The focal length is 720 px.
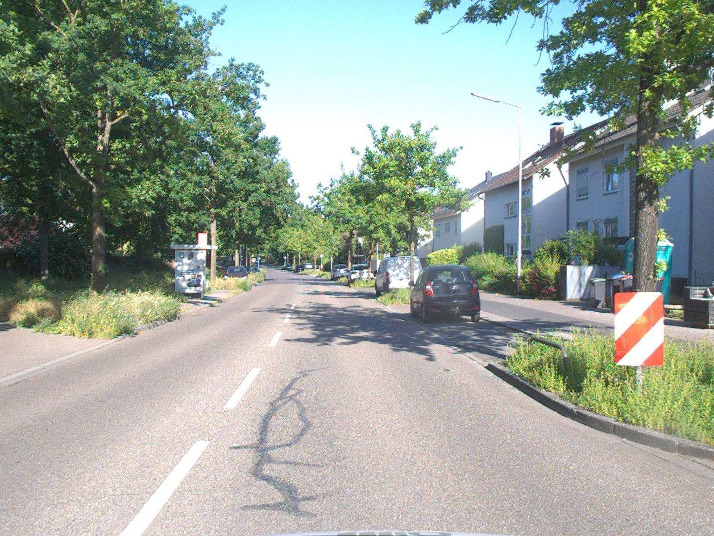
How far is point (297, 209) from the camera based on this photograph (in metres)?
69.8

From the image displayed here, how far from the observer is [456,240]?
70.0m

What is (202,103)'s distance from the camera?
20.0m

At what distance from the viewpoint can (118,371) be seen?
10805 millimetres

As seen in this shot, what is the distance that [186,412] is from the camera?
750 centimetres

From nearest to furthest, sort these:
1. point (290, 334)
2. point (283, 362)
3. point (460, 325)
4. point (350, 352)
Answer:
1. point (283, 362)
2. point (350, 352)
3. point (290, 334)
4. point (460, 325)

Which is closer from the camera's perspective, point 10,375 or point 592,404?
point 592,404

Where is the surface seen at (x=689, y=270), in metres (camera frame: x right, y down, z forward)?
(13.18, 0.09, 28.55)

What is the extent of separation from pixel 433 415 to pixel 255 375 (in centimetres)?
330

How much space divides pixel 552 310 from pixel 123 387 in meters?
16.0

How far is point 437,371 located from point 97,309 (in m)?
9.58

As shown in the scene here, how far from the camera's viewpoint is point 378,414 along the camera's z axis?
748 cm

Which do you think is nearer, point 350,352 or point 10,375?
point 10,375

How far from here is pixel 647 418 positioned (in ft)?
22.4

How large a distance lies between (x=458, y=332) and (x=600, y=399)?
936cm

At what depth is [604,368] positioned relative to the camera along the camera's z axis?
8.44 metres

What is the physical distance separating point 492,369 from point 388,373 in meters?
1.66

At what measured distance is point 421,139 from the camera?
1149 inches

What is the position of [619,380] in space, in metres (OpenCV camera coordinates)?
(2.94, 1.20, 8.09)

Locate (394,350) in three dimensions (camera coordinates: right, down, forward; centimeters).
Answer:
(70, 145, 1334)

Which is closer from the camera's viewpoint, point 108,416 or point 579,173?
point 108,416

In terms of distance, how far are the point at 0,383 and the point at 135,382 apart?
192 cm

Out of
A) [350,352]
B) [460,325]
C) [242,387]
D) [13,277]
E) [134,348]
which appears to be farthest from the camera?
[13,277]
